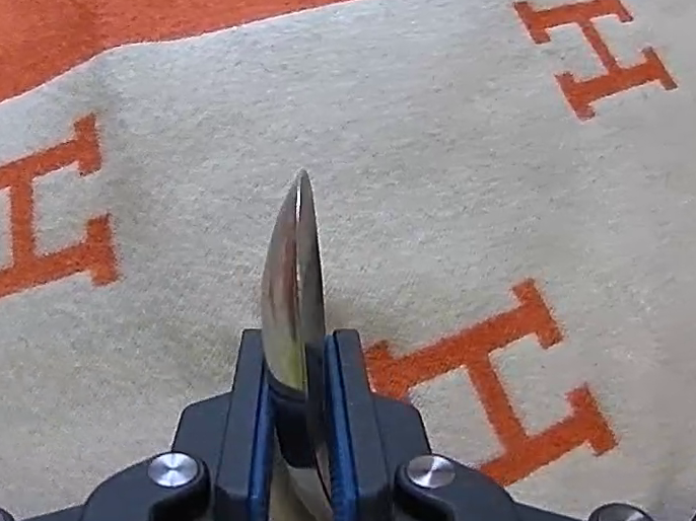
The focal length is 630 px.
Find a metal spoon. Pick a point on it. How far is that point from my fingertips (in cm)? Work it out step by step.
Where the fingertips would meet: pixel (285, 360), depth ≈ 13.1 cm
Metal spoon: pixel (292, 279), depth ≈ 11.6 cm
Ahead = object depth − fingertip depth = 11.6 − 13.1 = -1.5 cm
Right of the fingertips ≈ 0.1 cm
Down from the fingertips ≈ -2.0 cm
Distance = √(ahead² + right² + down²) = √((-1.5)² + 0.1² + (-2.0)²) = 2.5 cm
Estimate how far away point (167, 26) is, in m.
0.17
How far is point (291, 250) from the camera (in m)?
0.12
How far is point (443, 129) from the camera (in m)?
0.16
